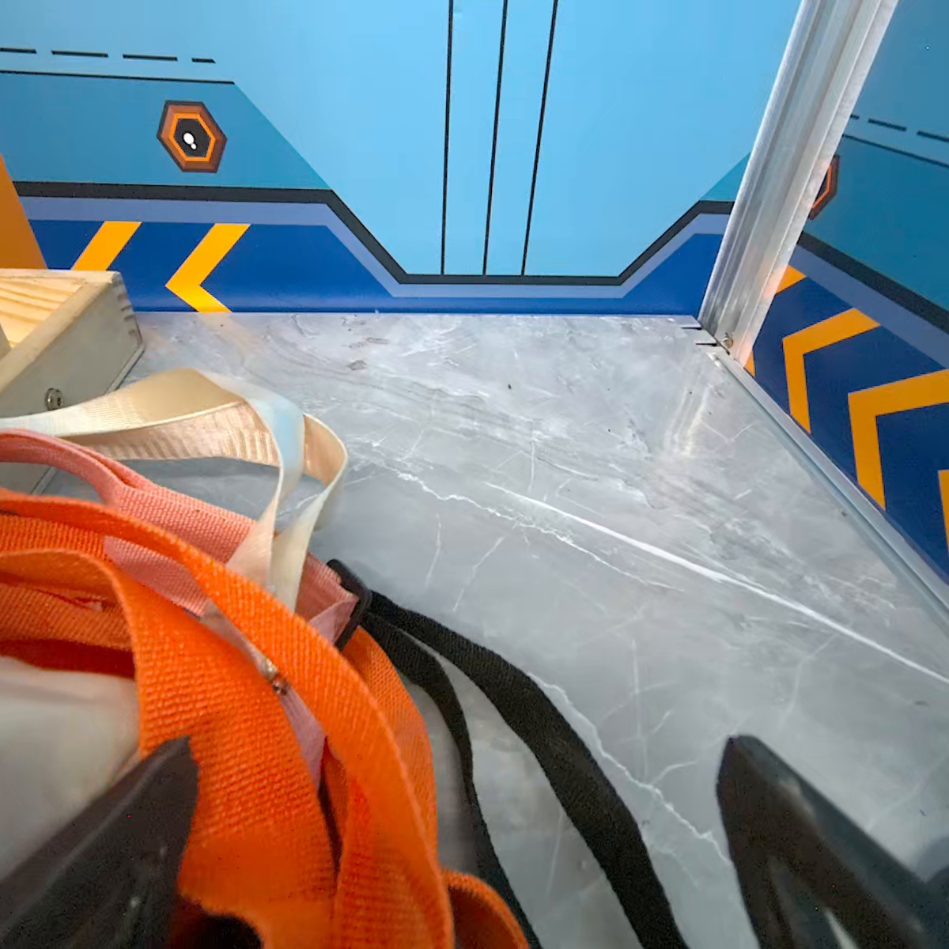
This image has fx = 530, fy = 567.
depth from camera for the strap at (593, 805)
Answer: 0.172 meters.
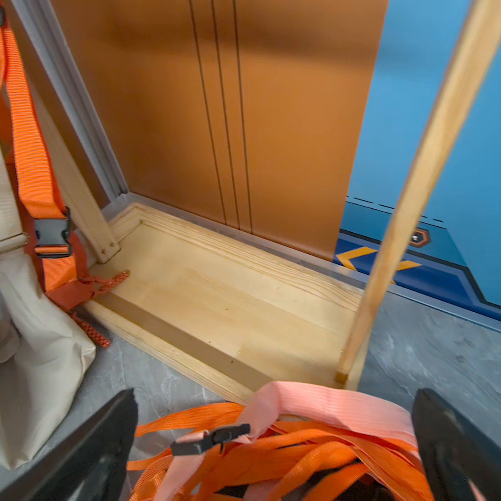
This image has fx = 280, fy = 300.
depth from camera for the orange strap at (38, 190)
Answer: 0.343 meters.
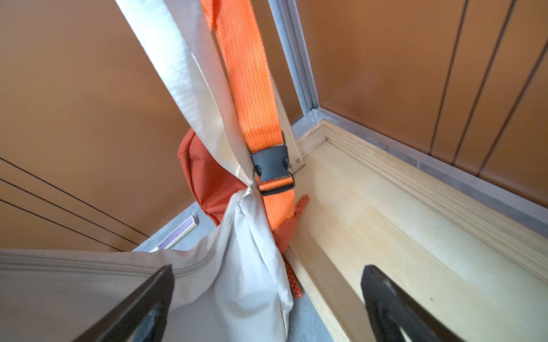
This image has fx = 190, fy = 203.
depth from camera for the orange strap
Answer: 0.157 meters.
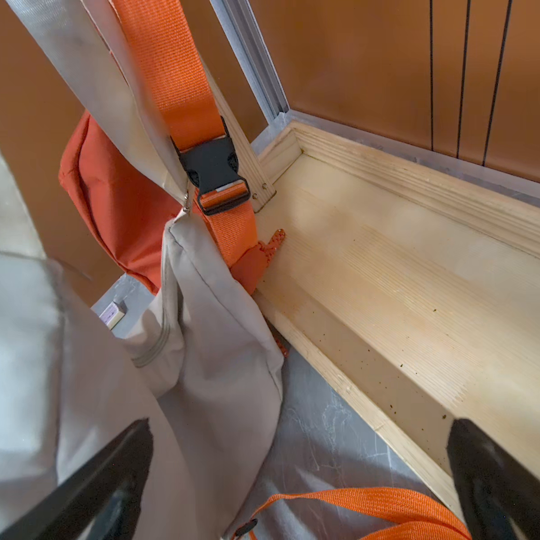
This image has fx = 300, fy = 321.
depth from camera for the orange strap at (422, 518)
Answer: 0.235 meters.
